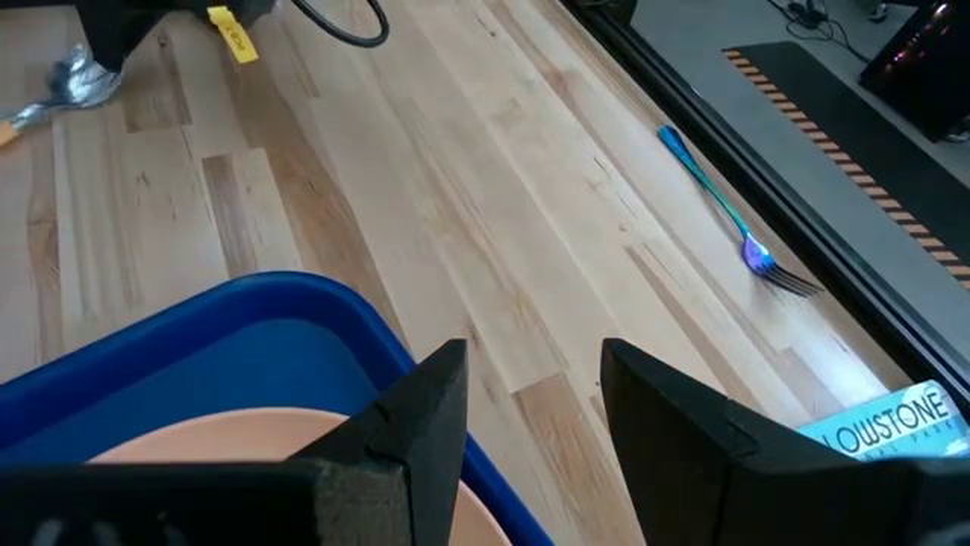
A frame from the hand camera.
Question: Starting at the book at (911, 423) and applying the offset to the fork at (760, 260) twice, on which side of the fork at (760, 260) do you land, right or left?
Answer: left

Question: If crop_x is updated from the book at (911, 423)'s center x to the fork at (760, 260)'s center x, does the crop move toward the left or right?
Answer: left

Question: Pushing a blind up over this picture from the bottom, which disappears first: the book at (911, 423) or the black frame rail at (911, 340)?
Answer: the book

Question: Suppose a check flags an error unless the black frame rail at (911, 340) sits left of the gripper from the camera's view. Would the check pass?
Answer: no

